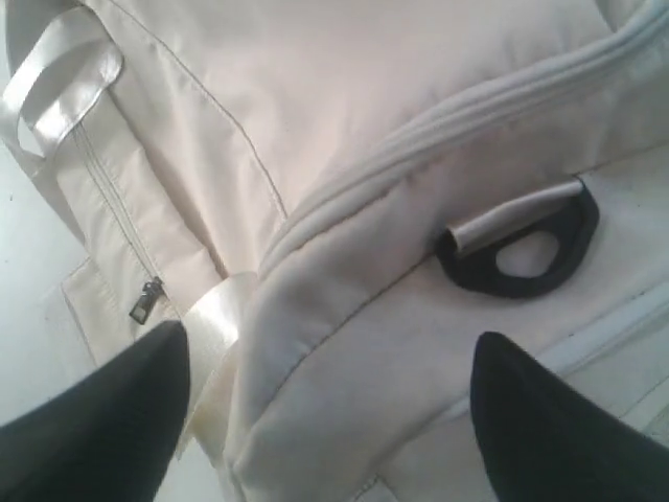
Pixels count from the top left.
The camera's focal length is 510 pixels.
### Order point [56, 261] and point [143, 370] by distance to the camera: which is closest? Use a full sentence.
Weighing point [56, 261] against point [143, 370] for camera distance, the nearer is point [143, 370].

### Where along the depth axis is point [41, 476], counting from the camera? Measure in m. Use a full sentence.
In this image, the depth of point [41, 476] is roughly 0.061 m.

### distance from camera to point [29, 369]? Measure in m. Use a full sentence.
The z-distance from the camera to point [29, 369] is 0.382 m.

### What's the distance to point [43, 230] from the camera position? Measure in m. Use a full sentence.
The z-distance from the camera to point [43, 230] is 0.424 m.

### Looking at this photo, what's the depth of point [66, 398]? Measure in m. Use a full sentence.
From the viewpoint of this photo, point [66, 398] is 0.082 m away.

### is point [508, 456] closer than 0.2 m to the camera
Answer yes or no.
yes

